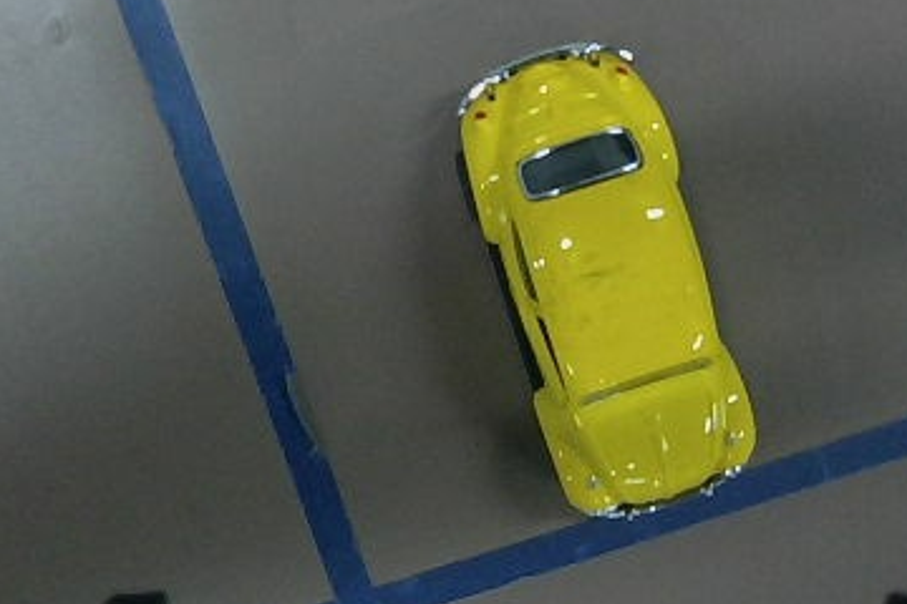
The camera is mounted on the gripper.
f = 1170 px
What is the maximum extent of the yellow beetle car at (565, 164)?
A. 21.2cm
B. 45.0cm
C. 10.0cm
C
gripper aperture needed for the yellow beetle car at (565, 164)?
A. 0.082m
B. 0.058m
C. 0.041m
C
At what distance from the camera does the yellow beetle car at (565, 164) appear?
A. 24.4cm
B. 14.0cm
A
